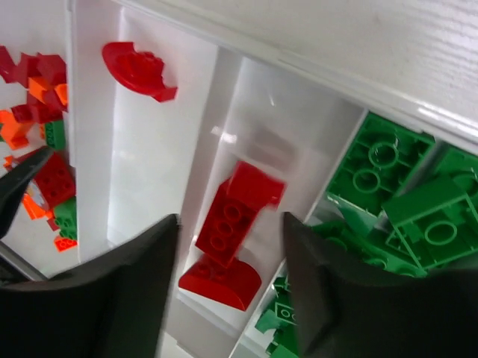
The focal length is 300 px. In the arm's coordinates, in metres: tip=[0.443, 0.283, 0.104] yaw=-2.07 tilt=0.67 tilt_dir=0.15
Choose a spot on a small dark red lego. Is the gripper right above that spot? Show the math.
Small dark red lego: at (233, 286)
Where the gripper would land: (260, 191)
Gap right in the picture ≈ -0.021 m
Gap up in the picture ≈ -0.083 m
Picture right, in the arm's axes = (cos(yaw), sin(yaw)) = (cos(-2.07), sin(-2.07)) = (-0.479, -0.878)
Picture up, in the arm's axes = (-sin(yaw), cos(yaw)) = (0.878, -0.479)
Move = gap right × picture right + gap up × picture up = -0.021 × (-0.479, -0.878) + (-0.083) × (0.878, -0.479) = (-0.063, 0.058) m
Target = tip + move = (0.443, 0.283) + (-0.063, 0.058) = (0.380, 0.341) m
Distance to move = √((-0.063)² + 0.058²) = 0.086 m
Lined up (within 0.02 m)? 0.086 ≥ 0.02, so no
